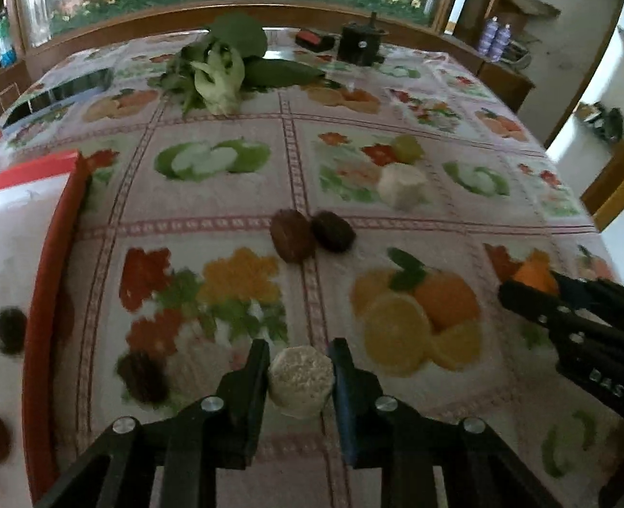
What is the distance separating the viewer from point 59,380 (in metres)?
0.10

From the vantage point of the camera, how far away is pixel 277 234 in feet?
0.49

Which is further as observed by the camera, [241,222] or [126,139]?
[126,139]

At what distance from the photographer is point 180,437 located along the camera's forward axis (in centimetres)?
5.7

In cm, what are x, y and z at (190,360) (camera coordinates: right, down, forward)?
(-5.5, 4.8, 12.1)

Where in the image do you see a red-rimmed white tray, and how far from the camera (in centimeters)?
[57,267], 11.5 centimeters

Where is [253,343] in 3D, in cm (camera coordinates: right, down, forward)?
(-2.2, 3.4, 10.8)

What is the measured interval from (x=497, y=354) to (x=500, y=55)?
144.0 cm

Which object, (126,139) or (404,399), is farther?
(126,139)

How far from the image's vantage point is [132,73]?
0.28 meters

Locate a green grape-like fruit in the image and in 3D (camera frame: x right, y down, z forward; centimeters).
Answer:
(408,149), at (7.8, -8.5, 22.0)

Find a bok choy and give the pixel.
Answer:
(218,69)

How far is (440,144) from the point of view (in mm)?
266

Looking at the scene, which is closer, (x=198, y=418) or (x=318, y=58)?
(x=198, y=418)

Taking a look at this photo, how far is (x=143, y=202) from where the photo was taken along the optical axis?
0.542 feet

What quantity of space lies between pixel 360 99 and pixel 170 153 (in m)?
0.20

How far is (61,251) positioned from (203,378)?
0.351 ft

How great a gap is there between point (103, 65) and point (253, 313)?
17.84 inches

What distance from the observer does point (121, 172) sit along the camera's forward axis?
0.18 meters

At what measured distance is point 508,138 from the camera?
30.7cm
